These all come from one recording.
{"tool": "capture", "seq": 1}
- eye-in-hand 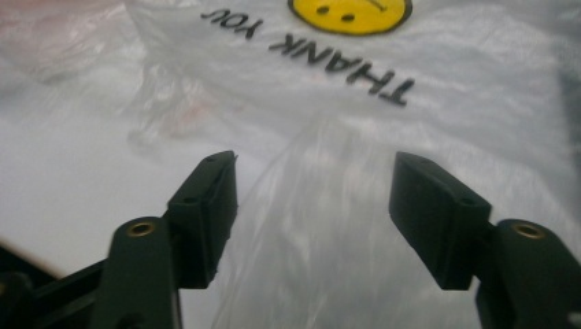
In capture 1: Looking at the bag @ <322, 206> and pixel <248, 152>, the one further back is pixel <248, 152>.
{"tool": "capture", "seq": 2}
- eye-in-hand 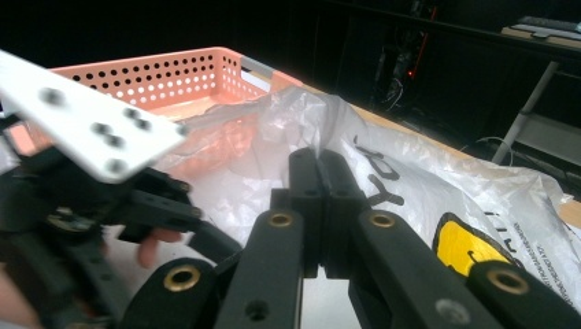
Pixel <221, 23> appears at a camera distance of 1115 mm.
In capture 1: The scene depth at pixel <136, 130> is 203 mm.
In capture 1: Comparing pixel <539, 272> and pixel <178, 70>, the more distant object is pixel <178, 70>.
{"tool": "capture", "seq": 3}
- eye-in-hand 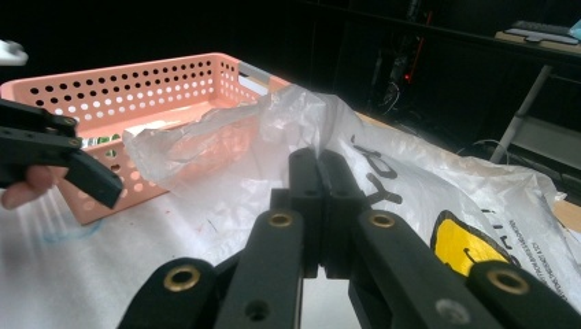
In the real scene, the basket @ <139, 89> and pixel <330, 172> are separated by 448 mm, point to point.
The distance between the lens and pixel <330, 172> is 92 mm.
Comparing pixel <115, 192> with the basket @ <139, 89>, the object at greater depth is the basket @ <139, 89>.
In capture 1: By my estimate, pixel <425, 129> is 176 mm from the camera.
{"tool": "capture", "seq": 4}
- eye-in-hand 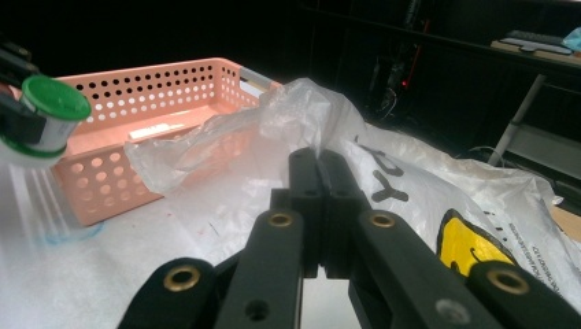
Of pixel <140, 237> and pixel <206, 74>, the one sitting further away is pixel <206, 74>.
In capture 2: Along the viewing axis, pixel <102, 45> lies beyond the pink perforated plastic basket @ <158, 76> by 404 mm.
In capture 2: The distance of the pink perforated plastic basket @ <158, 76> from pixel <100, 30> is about 566 mm.
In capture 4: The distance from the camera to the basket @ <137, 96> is 452 mm.
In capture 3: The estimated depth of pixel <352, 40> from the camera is 1679 mm.
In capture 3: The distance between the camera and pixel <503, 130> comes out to 1421 mm.
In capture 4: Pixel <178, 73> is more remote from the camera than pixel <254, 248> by 422 mm.
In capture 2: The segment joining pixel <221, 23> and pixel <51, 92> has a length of 1110 mm.
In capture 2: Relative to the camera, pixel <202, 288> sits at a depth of 56 mm.
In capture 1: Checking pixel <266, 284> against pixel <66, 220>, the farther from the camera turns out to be pixel <66, 220>.
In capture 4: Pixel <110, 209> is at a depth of 291 mm.
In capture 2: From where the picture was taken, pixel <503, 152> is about 1407 mm away.
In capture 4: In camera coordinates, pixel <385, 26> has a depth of 1079 mm.
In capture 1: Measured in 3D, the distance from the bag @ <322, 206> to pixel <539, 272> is 101 mm.
